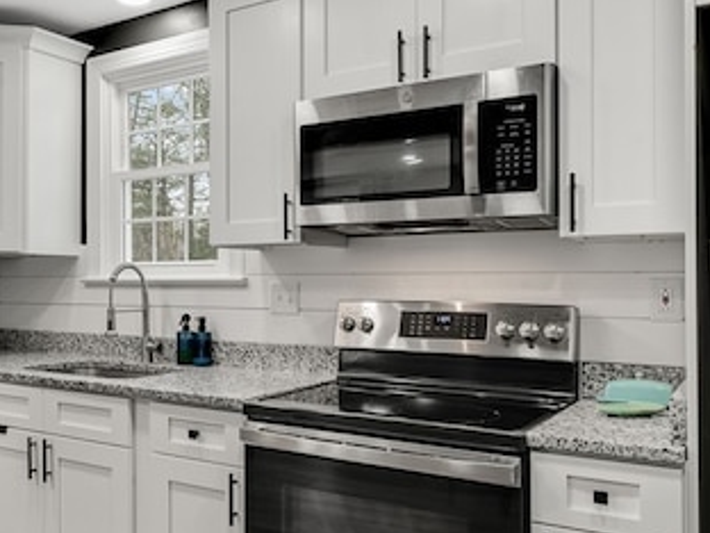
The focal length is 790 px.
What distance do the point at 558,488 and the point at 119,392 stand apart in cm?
141

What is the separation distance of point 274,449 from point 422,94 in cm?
111

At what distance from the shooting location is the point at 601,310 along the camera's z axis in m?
2.47

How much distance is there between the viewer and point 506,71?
2.25 m

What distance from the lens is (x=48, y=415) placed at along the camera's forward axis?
8.93ft

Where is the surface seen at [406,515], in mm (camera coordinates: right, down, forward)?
(122, 630, 2018)

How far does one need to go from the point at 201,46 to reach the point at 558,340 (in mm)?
1874

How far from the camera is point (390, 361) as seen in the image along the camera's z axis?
268 centimetres

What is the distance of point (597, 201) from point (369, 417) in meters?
0.83

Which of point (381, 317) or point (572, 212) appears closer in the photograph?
point (572, 212)

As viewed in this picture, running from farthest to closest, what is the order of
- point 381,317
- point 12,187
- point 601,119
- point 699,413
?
point 12,187
point 381,317
point 601,119
point 699,413

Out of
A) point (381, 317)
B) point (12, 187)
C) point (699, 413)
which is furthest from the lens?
point (12, 187)

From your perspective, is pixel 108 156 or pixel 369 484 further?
pixel 108 156

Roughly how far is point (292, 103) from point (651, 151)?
1.09 meters

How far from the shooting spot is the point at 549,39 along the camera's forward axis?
2.25m

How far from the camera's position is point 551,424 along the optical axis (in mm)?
2007

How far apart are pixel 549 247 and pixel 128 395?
1.42m

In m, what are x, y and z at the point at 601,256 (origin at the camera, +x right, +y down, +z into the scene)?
(0.71, -0.03, 2.48)

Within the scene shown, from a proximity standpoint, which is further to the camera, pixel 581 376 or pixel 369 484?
pixel 581 376

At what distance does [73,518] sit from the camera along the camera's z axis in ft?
8.72

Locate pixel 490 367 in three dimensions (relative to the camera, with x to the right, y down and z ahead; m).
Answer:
(0.41, 0.32, 2.53)

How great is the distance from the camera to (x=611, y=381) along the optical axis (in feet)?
7.81

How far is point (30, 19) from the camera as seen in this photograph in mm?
3440
